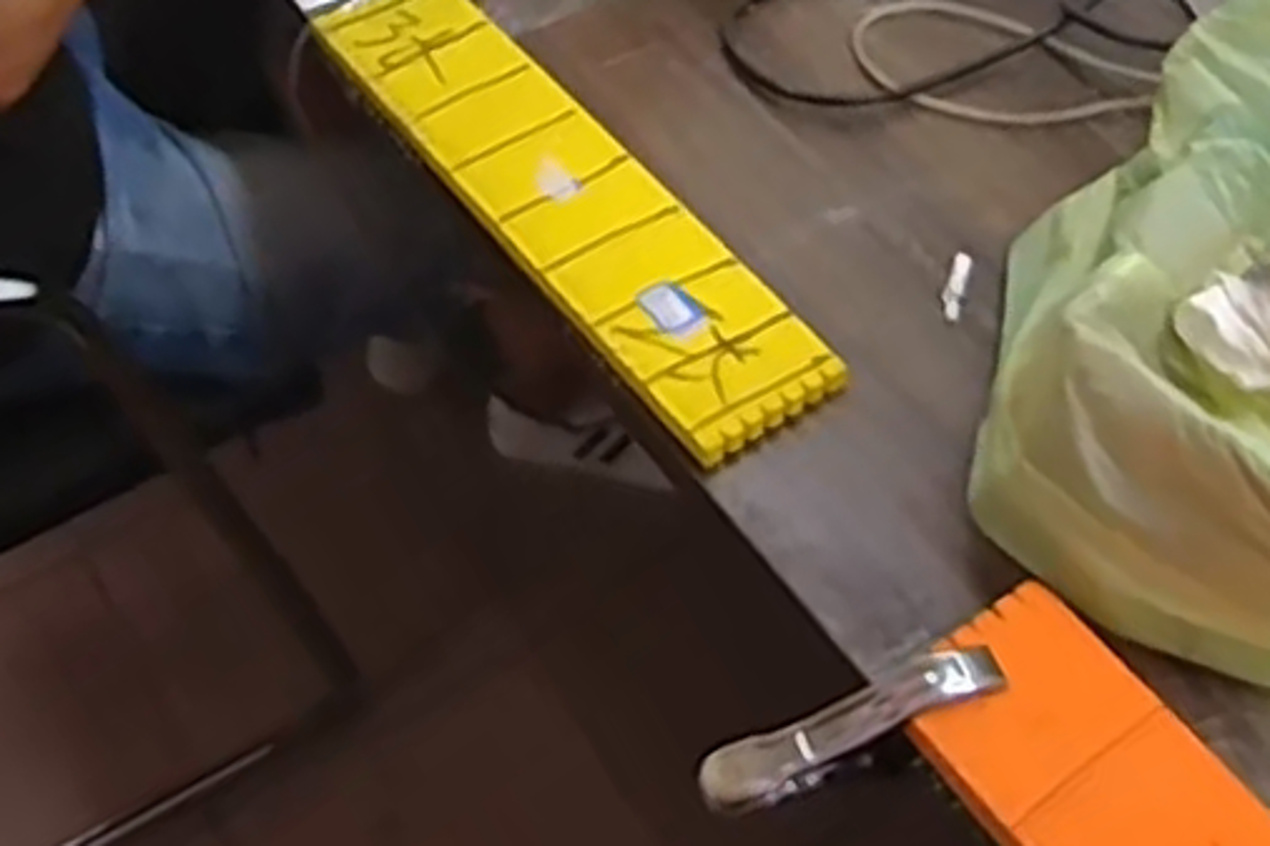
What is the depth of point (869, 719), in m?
0.531
